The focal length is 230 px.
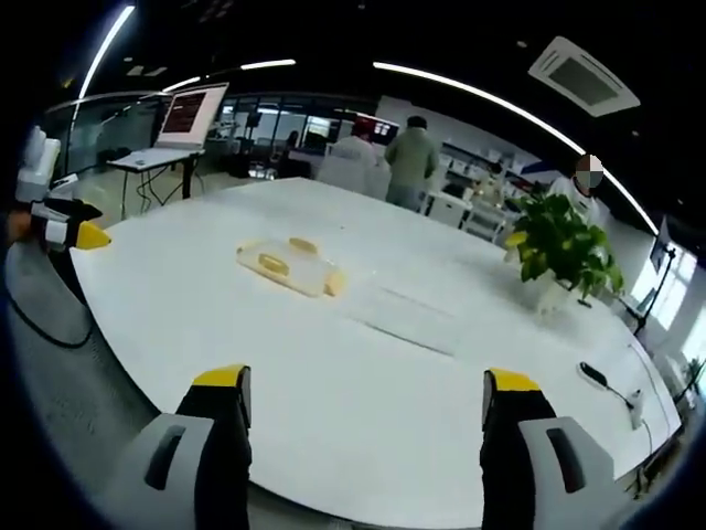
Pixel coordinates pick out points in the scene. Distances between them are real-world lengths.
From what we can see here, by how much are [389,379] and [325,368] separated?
0.08 meters

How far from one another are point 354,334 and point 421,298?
0.589ft

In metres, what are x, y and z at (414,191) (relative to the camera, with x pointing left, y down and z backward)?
(-0.575, -0.864, -2.457)

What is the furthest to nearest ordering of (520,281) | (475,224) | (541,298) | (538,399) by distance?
(475,224) → (520,281) → (541,298) → (538,399)

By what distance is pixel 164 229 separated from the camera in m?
0.39

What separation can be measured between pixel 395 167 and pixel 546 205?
7.070ft

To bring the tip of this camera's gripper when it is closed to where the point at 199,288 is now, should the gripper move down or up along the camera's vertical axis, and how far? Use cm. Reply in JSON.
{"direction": "up", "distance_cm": 2.6}

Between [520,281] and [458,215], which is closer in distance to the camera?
[520,281]

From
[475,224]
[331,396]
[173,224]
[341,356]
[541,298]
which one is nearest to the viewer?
[331,396]

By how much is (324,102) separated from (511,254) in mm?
5388

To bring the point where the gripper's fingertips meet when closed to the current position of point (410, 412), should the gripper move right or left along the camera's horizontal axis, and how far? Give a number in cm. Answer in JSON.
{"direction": "right", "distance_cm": 4.1}

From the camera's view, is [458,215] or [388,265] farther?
[458,215]

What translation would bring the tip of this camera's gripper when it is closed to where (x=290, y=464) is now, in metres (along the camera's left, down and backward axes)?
(0.072, 0.108, -0.010)

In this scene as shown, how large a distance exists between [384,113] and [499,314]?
18.294ft

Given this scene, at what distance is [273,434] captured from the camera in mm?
158

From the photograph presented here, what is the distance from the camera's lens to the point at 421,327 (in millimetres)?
356

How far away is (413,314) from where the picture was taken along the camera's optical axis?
1.254 ft

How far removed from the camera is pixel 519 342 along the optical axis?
37.6cm

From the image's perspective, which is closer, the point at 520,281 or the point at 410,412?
the point at 410,412

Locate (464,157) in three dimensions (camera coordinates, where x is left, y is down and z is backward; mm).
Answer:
(-2437, -2664, -4723)

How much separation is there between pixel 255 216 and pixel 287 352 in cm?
44.5

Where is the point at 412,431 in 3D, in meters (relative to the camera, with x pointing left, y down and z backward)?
(-0.051, 0.166, -0.194)

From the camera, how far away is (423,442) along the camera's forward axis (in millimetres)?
184

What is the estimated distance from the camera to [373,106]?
445.0 cm

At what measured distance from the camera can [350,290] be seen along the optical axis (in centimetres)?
39.5

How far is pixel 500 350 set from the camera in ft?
1.13

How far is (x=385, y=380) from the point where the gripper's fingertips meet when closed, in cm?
14.4
